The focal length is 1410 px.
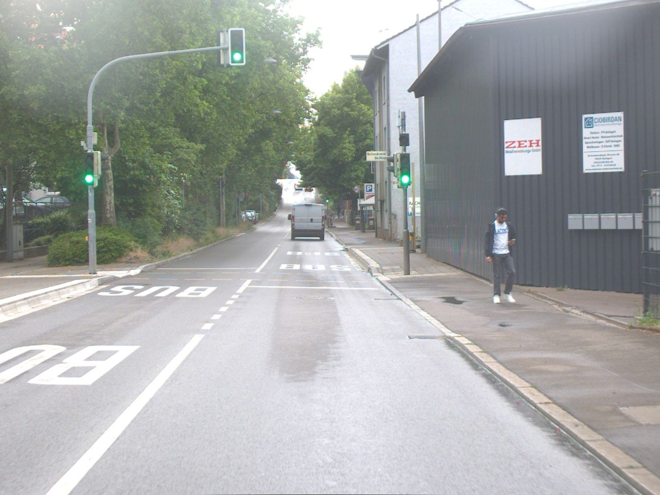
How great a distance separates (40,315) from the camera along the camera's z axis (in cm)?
2183

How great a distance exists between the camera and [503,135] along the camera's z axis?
3135 centimetres

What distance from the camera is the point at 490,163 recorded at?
34.1 m

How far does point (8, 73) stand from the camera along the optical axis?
41.5 meters

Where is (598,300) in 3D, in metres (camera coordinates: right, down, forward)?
(5.11, 1.01, 26.97)

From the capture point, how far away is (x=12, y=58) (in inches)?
1650

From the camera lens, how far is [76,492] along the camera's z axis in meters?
7.98

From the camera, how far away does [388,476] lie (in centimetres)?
857

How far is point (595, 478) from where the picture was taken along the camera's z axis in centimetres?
854

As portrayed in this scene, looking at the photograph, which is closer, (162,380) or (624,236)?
(162,380)

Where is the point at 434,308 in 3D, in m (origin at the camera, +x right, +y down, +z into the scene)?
(1.84, 1.07, 25.05)

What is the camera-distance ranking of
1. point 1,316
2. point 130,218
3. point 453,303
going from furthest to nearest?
point 130,218
point 453,303
point 1,316

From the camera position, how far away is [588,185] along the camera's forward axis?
97.7ft

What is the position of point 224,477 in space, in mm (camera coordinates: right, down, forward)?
(-638, 1376, 8504)

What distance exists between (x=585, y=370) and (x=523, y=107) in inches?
699

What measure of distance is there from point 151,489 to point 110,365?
6778 mm

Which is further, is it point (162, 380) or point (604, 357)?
point (604, 357)

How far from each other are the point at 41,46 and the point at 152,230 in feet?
25.6

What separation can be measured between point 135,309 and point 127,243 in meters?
21.0

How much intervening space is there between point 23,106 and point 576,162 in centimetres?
1964

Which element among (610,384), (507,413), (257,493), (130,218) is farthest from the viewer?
(130,218)

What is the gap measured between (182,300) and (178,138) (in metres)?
33.5

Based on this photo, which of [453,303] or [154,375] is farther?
[453,303]
